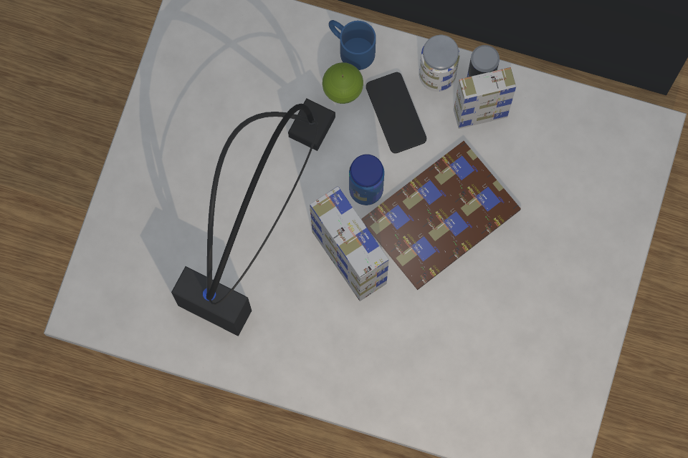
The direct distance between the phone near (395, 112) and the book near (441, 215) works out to 0.22 metres.
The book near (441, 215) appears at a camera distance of 3.26 metres.
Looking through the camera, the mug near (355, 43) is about 3.35 metres away.
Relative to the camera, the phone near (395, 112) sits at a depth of 3.32 metres.
